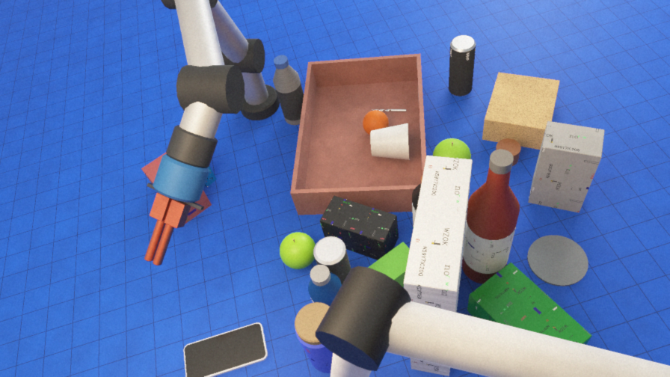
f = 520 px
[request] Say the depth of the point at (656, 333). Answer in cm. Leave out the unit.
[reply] 82.6
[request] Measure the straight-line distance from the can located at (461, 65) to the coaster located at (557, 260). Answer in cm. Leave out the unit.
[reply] 45.3
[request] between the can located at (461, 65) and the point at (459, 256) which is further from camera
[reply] can located at (461, 65)
